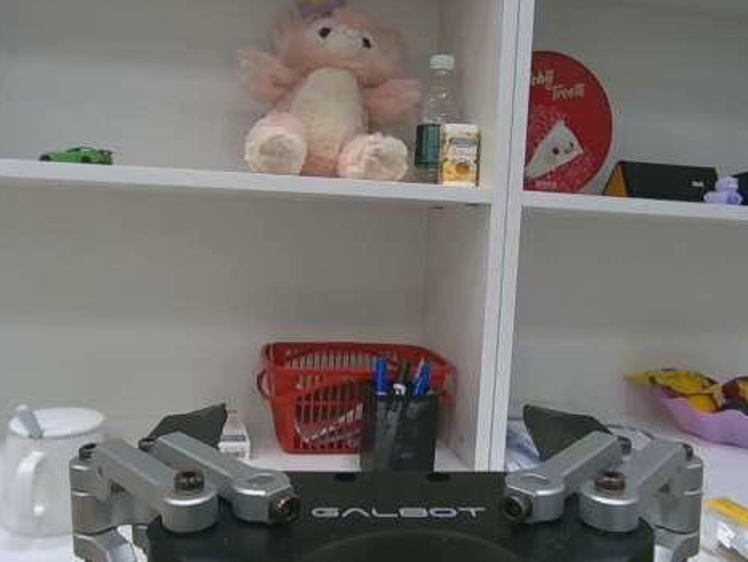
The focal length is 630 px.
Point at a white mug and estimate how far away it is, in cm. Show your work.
Location: (37, 488)
Edges: (45, 535), (57, 407)
Size in pixels = √((57 − 45)² + (535 − 407)²) = 129 px
Physical size ≈ 11.6 cm
Distance from the camera = focal length × physical size / size in pixels = 630 × 11.6 / 129 = 56.7 cm
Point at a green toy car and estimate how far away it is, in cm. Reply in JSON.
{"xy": [84, 154], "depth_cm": 71.1}
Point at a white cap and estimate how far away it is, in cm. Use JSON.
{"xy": [440, 60], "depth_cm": 83.1}
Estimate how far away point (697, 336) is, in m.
1.076
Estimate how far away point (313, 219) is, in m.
0.939
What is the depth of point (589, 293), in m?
1.036
